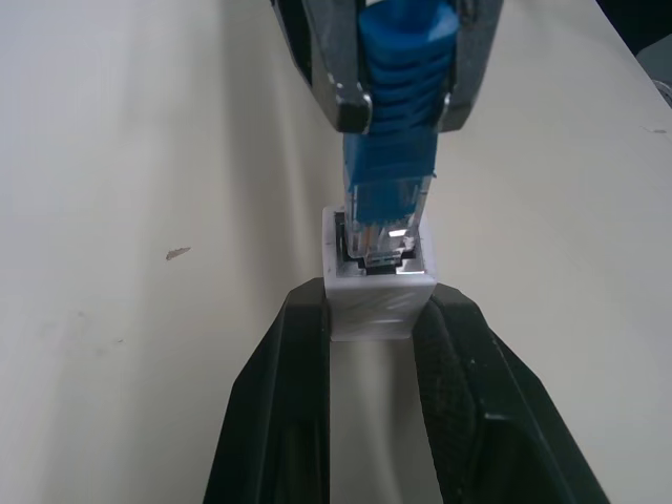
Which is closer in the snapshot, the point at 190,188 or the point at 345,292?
the point at 345,292

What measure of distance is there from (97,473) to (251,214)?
0.074 meters

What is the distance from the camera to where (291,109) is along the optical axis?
148 millimetres

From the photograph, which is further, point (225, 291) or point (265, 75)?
point (265, 75)

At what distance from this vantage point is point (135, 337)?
0.104 metres

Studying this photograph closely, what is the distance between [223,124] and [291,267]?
0.064 meters

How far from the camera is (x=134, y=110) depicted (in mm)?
149

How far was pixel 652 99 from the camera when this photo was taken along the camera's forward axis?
151 mm

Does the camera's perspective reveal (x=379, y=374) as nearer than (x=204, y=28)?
Yes

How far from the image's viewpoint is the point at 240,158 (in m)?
0.136

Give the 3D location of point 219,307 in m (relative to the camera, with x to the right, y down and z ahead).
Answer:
(-0.031, 0.014, 0.108)

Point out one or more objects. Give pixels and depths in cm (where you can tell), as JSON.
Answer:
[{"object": "white coupler", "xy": [378, 289], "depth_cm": 7.8}, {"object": "blue cable", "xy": [391, 159]}]

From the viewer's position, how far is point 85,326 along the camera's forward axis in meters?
0.106

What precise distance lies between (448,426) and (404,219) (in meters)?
0.035

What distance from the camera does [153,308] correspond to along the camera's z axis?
0.108m

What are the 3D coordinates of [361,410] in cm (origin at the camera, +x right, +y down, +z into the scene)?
(0.5, 3.5, 9.2)

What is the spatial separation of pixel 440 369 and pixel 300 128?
9.9 centimetres

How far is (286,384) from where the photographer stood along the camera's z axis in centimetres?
6.3
